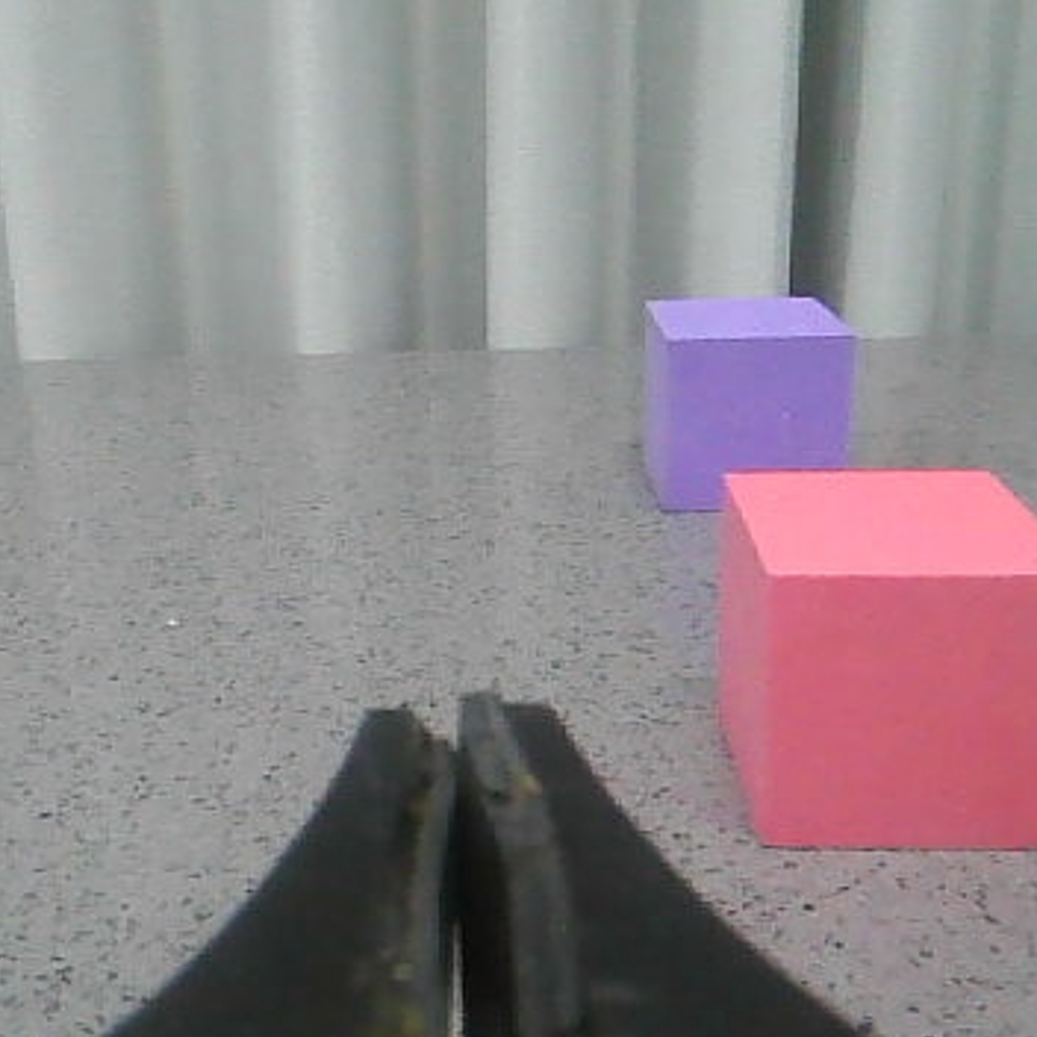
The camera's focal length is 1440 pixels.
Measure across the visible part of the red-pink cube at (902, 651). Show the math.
Actual span: about 8.1 cm
Endpoints: (902, 472), (902, 846)
Span in the image = 846 - 472 = 374 px
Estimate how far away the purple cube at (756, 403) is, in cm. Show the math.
Actual span: about 6.7 cm
Endpoints: (646, 403), (849, 403)
Span in the image = 849 - 646 = 203 px
Distance = focal length * actual span / span in the image = 1440 * 6.7 / 203 = 47.5 cm
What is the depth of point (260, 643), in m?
0.397
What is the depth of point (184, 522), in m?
0.490
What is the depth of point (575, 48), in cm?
67.4
